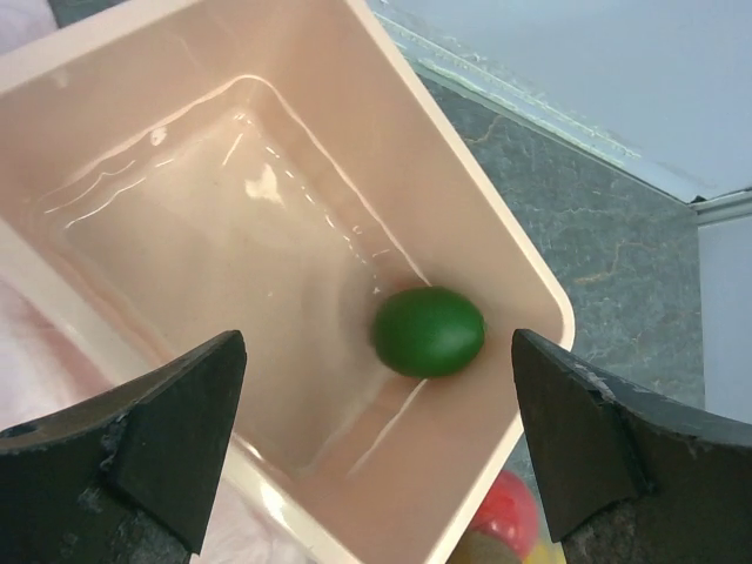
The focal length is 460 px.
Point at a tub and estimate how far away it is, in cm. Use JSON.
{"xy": [141, 69], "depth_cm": 21.7}
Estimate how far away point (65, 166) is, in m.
0.241
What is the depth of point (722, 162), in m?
0.620
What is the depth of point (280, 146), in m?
0.357
